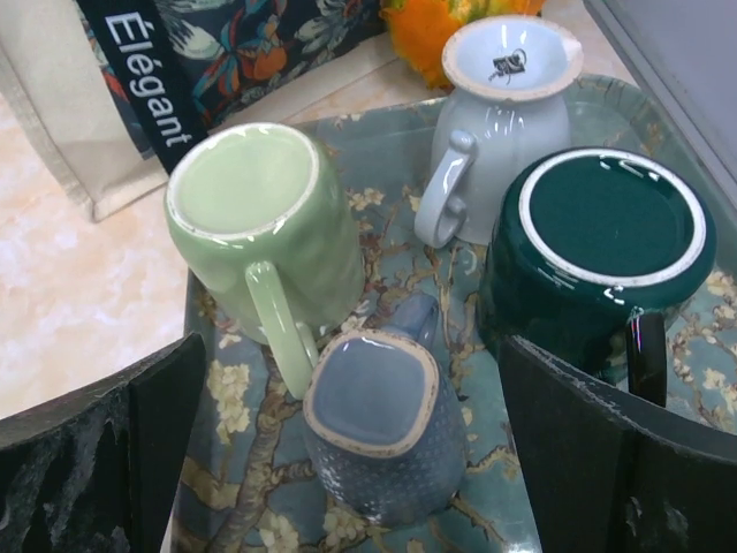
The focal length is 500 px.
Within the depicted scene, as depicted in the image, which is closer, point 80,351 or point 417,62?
point 80,351

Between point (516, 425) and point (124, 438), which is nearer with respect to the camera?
point (124, 438)

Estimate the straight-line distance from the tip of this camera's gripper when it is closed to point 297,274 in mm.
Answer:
82

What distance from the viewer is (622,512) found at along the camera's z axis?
80 millimetres

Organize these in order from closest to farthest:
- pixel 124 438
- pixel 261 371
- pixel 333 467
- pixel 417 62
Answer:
1. pixel 124 438
2. pixel 333 467
3. pixel 261 371
4. pixel 417 62

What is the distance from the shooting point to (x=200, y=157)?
237 millimetres

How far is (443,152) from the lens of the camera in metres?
0.268

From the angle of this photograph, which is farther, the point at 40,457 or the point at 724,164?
the point at 724,164

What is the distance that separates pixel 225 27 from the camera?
11.14 inches

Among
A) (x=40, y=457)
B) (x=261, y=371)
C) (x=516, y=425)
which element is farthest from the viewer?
(x=261, y=371)

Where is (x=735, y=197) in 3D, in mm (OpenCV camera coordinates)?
(238, -51, 322)

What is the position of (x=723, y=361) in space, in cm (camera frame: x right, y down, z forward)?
(17.7, 4.2, 24.6)

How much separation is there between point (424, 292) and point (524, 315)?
8.2 cm

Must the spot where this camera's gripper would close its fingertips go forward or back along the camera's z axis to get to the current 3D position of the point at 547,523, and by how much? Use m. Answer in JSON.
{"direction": "back", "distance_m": 0.037}

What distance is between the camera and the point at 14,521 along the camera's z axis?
2.62 inches

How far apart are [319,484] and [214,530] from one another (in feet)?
0.175

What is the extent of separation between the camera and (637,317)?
17.7cm

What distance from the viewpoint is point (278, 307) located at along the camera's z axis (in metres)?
0.210

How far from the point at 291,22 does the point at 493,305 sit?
0.713 ft

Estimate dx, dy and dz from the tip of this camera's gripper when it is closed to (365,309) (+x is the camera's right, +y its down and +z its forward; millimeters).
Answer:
(3, -3, 133)

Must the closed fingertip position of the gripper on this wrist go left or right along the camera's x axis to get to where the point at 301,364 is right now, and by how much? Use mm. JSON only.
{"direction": "left", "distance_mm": 25}

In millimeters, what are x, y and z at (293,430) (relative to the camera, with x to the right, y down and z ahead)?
(-38, 77, 250)

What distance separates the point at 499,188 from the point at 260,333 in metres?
0.146

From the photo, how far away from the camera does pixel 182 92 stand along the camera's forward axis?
0.298 metres

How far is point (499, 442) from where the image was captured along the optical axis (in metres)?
0.235

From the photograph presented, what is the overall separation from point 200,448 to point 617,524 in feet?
0.708

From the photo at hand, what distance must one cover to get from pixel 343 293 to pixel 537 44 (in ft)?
0.515
